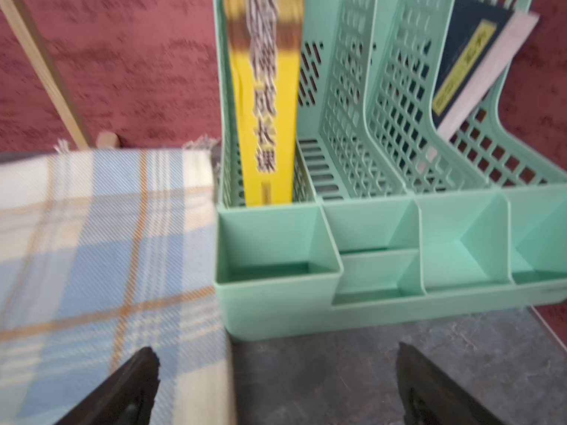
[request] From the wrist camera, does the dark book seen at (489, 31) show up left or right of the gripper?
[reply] Right
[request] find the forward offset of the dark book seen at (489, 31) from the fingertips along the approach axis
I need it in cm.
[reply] 26.5 cm
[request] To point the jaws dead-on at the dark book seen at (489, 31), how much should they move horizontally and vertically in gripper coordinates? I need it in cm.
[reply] 23.1 cm right and 13.6 cm up
